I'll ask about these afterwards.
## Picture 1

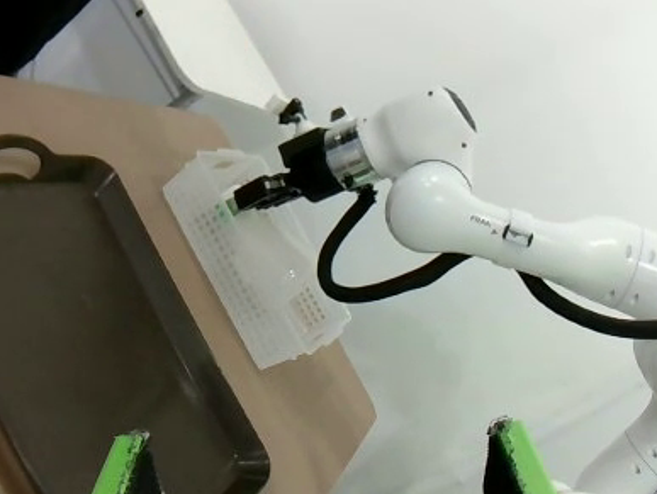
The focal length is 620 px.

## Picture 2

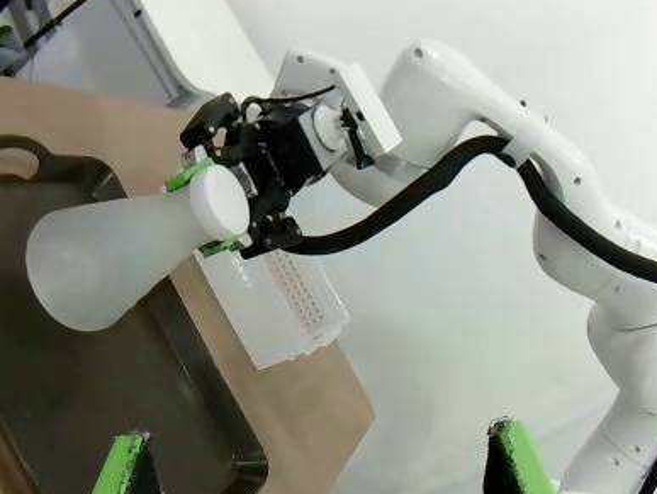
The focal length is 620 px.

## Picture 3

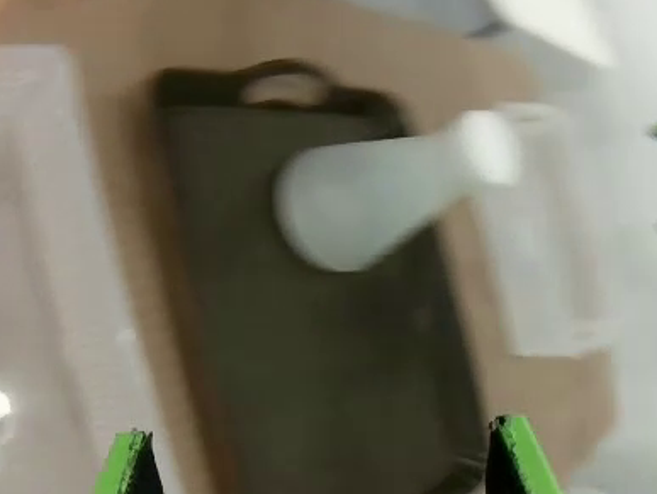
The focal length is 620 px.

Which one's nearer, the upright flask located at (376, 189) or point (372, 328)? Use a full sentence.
Looking at the upright flask located at (376, 189) and point (372, 328), the camera sits closer to the upright flask located at (376, 189).
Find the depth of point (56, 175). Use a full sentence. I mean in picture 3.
Point (56, 175) is at a depth of 1.0 feet.
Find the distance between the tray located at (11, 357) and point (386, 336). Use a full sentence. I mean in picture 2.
The distance separating the tray located at (11, 357) and point (386, 336) is roughly 4.4 feet.
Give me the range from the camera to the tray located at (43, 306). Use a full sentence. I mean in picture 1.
Relative to the camera, the tray located at (43, 306) sits at a depth of 1.6 feet.
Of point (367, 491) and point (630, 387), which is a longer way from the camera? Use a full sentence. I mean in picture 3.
For point (367, 491) versus point (630, 387), the deeper object is point (630, 387).
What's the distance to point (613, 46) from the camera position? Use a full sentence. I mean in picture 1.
From the lens, point (613, 46) is about 4.6 feet away.
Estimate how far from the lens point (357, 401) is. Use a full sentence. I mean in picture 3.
The depth at point (357, 401) is 1.6 feet.
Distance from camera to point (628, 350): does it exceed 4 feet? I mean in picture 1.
Yep.
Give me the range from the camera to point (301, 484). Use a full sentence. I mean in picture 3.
The depth at point (301, 484) is 1.4 feet.
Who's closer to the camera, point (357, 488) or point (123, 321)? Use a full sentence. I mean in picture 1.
The nearer to the camera, of point (357, 488) and point (123, 321), is point (123, 321).
